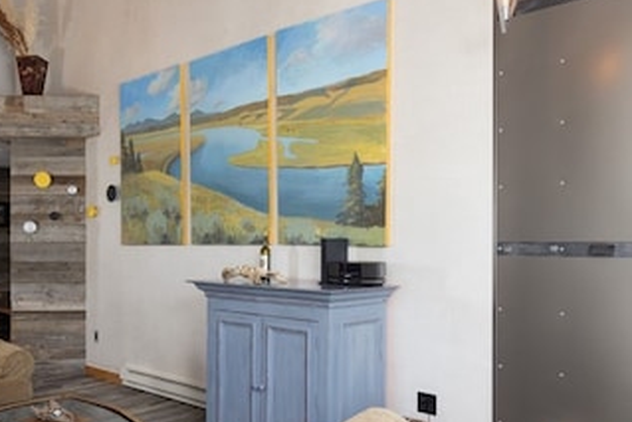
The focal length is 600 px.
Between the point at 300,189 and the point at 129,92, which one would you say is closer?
the point at 300,189

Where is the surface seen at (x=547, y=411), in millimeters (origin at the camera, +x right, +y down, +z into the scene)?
(1121, 996, 3145)

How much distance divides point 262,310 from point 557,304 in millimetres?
1507

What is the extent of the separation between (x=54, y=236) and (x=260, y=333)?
10.5ft

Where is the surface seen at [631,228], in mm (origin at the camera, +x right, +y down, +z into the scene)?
(1403, 89, 2992)

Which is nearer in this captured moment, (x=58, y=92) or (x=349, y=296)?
(x=349, y=296)

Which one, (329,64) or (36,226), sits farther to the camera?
(36,226)

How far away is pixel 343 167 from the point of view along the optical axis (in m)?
3.87

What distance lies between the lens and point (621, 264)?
3014 mm

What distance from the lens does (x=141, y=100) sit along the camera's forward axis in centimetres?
522

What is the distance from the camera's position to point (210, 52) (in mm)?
4704

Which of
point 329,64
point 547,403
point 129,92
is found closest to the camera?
point 547,403

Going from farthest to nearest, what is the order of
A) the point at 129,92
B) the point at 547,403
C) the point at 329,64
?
1. the point at 129,92
2. the point at 329,64
3. the point at 547,403

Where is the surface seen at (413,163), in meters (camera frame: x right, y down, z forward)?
(0.53, -0.26, 3.57)

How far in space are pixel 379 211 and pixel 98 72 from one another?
11.4ft

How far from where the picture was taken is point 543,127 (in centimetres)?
320

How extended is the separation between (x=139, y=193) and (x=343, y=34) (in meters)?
2.37

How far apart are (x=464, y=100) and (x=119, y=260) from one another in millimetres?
3430

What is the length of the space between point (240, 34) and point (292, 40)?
1.80 ft

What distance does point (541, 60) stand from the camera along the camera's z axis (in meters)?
3.23

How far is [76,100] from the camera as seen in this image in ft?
18.3

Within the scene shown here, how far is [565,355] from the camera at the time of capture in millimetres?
3119

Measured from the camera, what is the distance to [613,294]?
3029 millimetres
